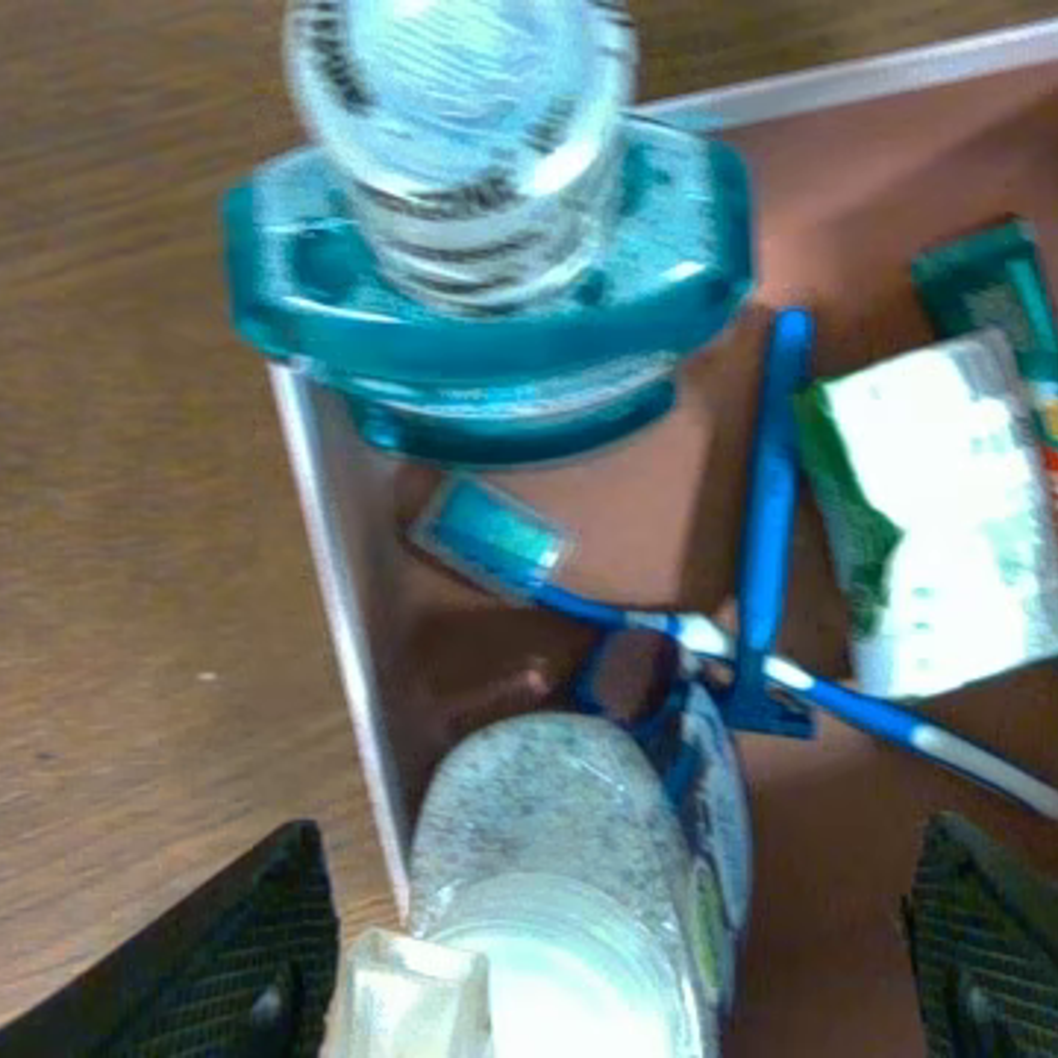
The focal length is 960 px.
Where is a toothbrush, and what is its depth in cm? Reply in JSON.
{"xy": [756, 715], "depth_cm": 25.2}
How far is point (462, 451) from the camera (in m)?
0.231
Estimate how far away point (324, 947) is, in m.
0.093
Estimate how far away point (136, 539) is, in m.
0.255
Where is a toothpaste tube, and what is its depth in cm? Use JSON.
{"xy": [977, 274], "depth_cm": 26.2}
